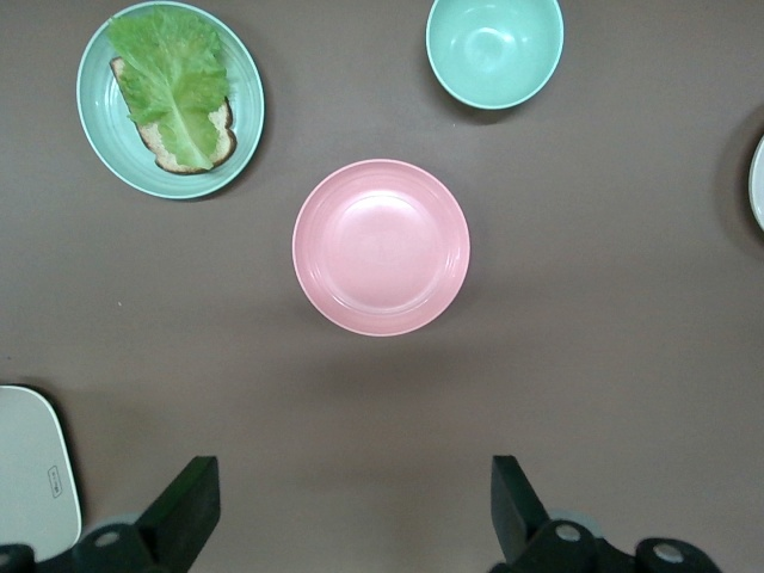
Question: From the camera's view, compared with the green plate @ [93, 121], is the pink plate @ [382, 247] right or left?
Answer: right

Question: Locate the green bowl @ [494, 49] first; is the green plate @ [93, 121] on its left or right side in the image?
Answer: left

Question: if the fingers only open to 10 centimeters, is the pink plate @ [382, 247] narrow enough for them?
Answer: no

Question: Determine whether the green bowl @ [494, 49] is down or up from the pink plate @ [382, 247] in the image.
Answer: up

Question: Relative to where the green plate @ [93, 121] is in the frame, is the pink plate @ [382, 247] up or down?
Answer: down

